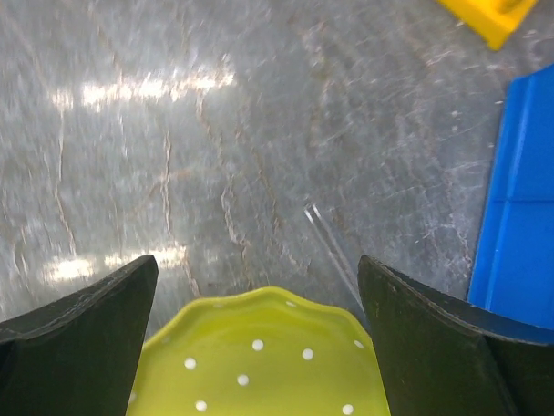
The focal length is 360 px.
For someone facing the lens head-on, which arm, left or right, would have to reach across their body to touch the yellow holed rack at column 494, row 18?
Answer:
right
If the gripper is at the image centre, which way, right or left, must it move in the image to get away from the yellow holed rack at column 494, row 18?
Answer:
left
